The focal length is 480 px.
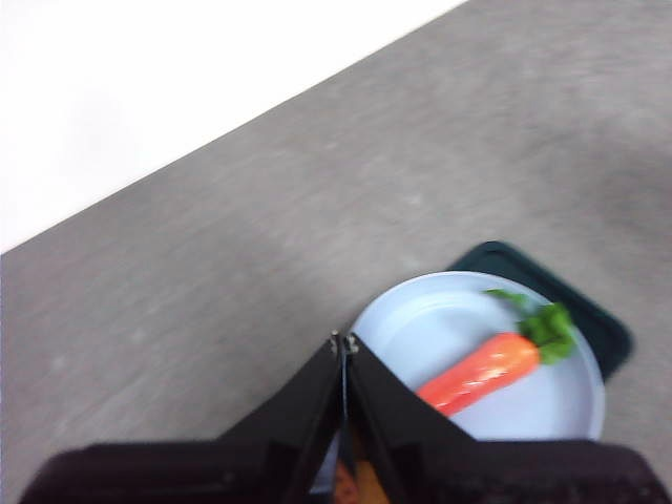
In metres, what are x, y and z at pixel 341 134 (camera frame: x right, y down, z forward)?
(-0.003, -0.158, 0.639)

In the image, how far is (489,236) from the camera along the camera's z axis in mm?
508

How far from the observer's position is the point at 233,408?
0.429 meters

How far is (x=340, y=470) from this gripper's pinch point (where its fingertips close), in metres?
0.244

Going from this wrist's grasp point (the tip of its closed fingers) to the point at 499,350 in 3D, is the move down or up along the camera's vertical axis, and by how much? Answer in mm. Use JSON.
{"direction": "down", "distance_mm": 51}

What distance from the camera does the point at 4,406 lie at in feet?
1.508

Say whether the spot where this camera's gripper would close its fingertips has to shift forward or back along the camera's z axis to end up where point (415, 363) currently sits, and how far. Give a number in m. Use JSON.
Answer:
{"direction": "forward", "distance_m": 0.295}

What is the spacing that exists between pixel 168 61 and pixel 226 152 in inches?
5.14

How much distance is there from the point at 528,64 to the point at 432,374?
1.604ft

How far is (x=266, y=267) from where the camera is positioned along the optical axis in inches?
20.55

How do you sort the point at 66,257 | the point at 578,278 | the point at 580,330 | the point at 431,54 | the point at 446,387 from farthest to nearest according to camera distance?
1. the point at 431,54
2. the point at 66,257
3. the point at 578,278
4. the point at 580,330
5. the point at 446,387

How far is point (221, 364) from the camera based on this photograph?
0.457m

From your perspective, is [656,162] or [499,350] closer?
[499,350]

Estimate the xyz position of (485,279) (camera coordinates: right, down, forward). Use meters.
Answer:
(0.133, 0.025, 0.447)

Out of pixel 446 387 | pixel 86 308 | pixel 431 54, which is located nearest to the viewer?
pixel 446 387

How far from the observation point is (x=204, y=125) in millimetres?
647

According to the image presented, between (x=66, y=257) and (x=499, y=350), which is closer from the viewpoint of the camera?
(x=499, y=350)

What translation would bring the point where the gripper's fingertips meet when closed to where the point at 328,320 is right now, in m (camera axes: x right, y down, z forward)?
(-0.016, 0.041, 0.339)

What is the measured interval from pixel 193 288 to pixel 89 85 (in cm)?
25.4

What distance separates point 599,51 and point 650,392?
0.498m

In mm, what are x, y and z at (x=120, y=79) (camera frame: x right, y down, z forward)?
(-255, -198, 546)

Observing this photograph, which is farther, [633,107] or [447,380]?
[633,107]

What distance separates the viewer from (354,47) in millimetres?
722

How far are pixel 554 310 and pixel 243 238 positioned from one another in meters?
0.336

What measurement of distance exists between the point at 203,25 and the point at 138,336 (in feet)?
1.199

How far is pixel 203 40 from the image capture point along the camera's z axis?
0.576 m

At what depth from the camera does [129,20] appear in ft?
1.694
